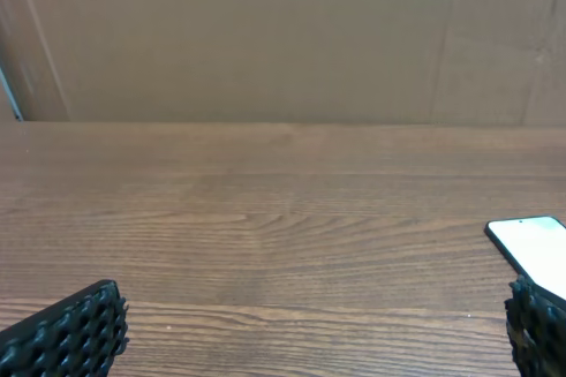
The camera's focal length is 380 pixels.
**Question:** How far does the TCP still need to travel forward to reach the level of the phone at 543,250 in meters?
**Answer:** 0.203 metres

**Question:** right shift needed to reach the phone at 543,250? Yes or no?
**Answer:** Yes

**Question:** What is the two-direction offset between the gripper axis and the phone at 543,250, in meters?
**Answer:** 0.216 metres to the right; 0.144 metres down

